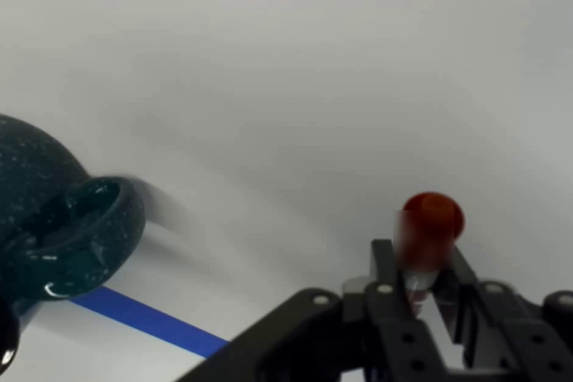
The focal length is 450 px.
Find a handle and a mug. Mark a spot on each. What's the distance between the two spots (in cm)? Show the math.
Handle: pixel (60, 251), depth ≈ 17.8 cm
Mug: pixel (41, 223), depth ≈ 19.5 cm
Difference across the image ≈ 2.1 cm
Depth difference = 19.5 - 17.8 = 1.7 cm
Distance = sqrt(difference across the image^2 + depth difference^2) = sqrt(2.1^2 + 1.7^2) = 2.7 cm
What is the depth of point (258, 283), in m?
0.289
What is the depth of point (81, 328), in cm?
30.4
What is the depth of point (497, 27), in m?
0.212
